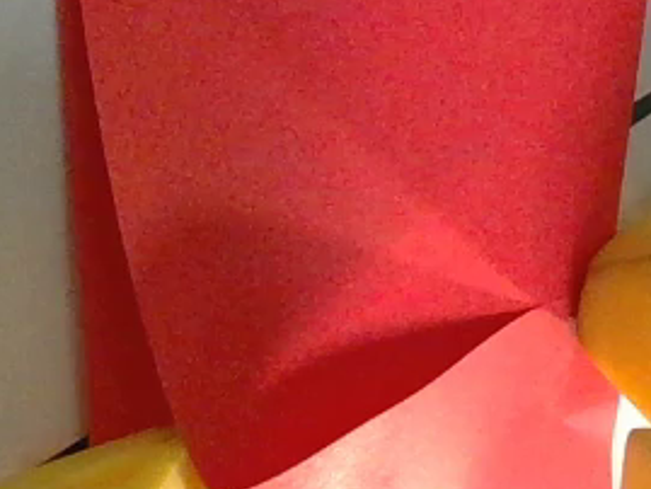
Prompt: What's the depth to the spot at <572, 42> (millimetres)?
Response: The camera is separated from the spot at <572, 42> by 138 millimeters.

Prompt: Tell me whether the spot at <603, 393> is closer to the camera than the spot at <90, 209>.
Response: no

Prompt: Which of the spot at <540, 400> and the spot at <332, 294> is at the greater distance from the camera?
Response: From the camera's viewpoint, the farther of the spot at <540, 400> and the spot at <332, 294> is the spot at <540, 400>.

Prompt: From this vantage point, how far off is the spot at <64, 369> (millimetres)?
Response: The picture puts the spot at <64, 369> at a depth of 91 millimeters.

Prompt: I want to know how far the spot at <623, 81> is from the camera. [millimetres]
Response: The depth of the spot at <623, 81> is 150 millimeters.

